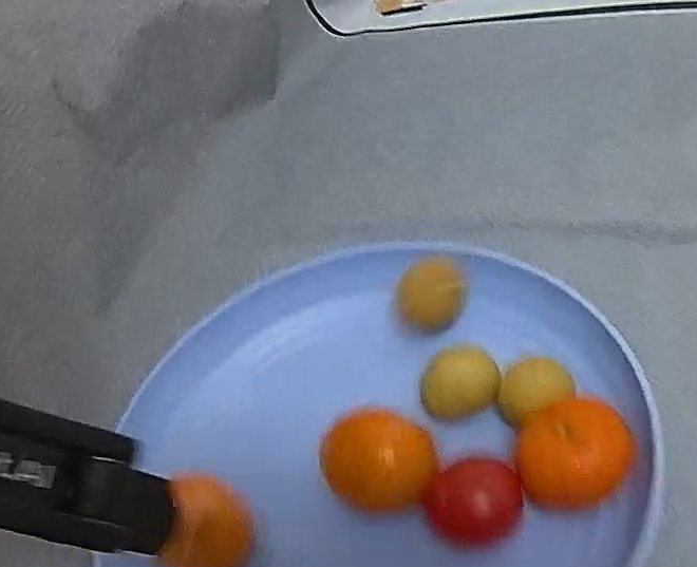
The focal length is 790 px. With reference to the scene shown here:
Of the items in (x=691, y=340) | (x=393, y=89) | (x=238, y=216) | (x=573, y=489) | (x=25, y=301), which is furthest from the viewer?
(x=393, y=89)

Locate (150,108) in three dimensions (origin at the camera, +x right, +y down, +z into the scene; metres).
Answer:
(-0.104, -0.093, 0.400)

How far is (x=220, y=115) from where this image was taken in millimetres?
446

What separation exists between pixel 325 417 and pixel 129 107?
0.652ft

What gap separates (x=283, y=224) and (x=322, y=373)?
105mm

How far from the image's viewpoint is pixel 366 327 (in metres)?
0.317

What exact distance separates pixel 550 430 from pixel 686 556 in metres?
0.061

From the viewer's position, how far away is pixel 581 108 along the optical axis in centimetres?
39.1

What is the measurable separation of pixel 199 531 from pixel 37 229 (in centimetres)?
16.7

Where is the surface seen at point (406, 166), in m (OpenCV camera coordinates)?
(0.028, -0.059, 0.397)

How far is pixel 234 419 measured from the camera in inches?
11.94

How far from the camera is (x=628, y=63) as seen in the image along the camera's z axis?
0.408 metres

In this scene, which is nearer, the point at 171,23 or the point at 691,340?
the point at 691,340

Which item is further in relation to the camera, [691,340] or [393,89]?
[393,89]

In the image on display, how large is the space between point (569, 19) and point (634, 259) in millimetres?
212

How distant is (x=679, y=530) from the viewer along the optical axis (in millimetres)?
229

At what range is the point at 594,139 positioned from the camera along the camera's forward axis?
1.217ft

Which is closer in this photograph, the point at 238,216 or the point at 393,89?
the point at 238,216

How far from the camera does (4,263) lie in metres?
0.322

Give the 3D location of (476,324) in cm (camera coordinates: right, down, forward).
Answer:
(4.8, 1.5, 29.8)

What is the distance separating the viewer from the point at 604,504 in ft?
0.758

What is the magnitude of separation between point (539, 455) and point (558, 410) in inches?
0.65

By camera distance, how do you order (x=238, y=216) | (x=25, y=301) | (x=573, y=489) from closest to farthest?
(x=573, y=489), (x=25, y=301), (x=238, y=216)
